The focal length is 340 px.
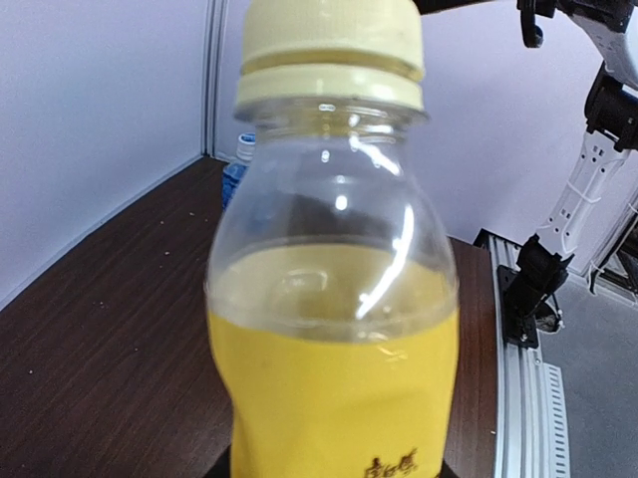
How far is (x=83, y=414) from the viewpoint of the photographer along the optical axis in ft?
0.903

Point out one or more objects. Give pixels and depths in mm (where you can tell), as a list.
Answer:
- blue-label bottle [233,177]
- yellow bottle [334,398]: 49 mm

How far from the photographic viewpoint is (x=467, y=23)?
477 millimetres

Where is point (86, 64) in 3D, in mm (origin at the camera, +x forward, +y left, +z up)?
(378, 380, 291)

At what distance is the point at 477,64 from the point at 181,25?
58.6cm

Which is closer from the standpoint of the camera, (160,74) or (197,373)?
(197,373)

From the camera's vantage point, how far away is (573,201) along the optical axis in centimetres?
38.4

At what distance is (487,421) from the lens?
0.361 meters

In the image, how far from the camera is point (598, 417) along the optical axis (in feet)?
1.200

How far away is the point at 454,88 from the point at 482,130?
10.5 cm

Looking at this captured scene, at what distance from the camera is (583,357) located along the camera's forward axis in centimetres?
46.2

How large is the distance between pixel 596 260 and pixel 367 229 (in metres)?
0.857

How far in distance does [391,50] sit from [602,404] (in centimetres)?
62.8

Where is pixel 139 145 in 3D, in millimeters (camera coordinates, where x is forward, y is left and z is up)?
(575, 375, 205)

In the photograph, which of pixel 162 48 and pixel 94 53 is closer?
pixel 94 53

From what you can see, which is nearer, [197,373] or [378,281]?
[378,281]

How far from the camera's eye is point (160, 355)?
0.361m

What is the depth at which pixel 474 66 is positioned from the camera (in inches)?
20.53
